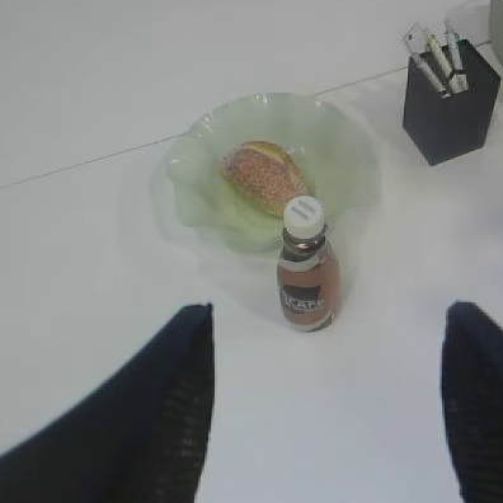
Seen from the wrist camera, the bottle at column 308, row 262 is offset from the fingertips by 1.1 cm to the left.
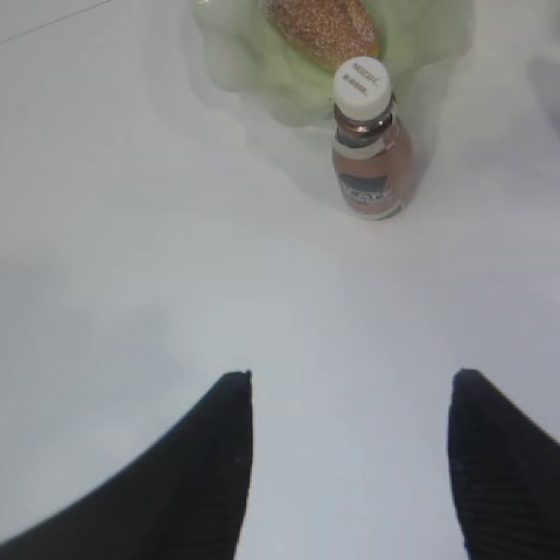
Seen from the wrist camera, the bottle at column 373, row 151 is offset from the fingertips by 1.7 cm to the right.
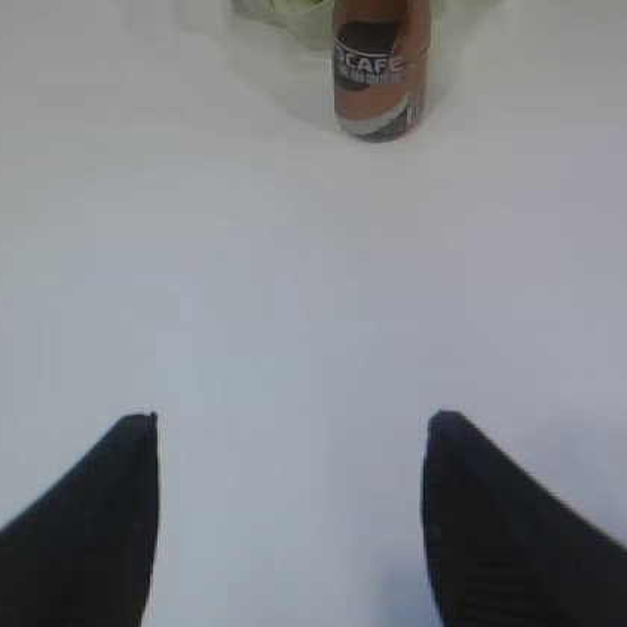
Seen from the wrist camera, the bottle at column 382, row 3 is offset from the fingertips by 5.3 cm to the right.
